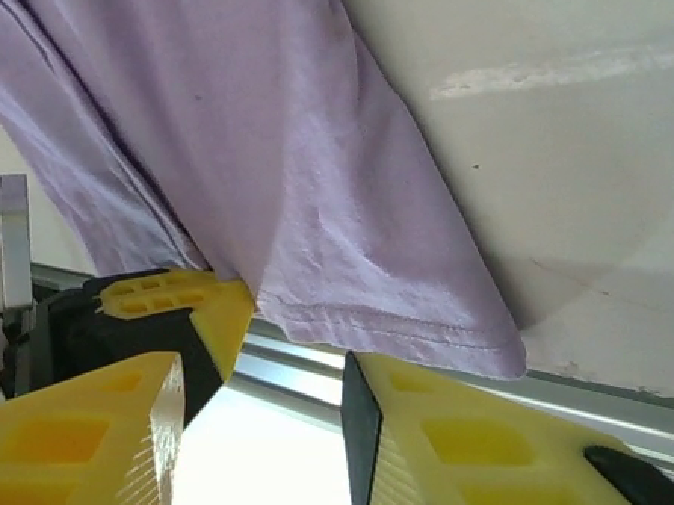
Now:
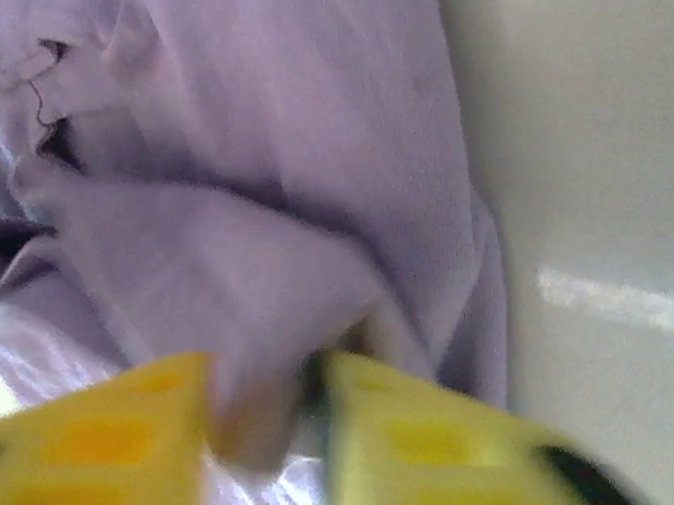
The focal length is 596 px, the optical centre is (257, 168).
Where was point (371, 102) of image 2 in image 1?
out of view
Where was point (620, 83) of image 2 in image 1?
out of view
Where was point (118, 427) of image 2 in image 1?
on the gripper
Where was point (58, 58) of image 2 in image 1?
out of view
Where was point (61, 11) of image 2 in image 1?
out of view
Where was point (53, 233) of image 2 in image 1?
out of view
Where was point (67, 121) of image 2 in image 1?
out of view
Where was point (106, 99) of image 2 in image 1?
out of view
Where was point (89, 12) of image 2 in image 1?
out of view
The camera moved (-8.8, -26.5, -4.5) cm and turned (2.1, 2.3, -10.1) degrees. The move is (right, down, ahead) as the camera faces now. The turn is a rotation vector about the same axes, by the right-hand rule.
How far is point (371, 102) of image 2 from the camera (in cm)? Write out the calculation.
Match in image 1: out of view, so can't triangulate
Depth by eye ≈ 10.7 cm
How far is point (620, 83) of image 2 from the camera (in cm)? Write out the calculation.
Match in image 1: out of view, so can't triangulate
Depth by eye ≈ 9.1 cm
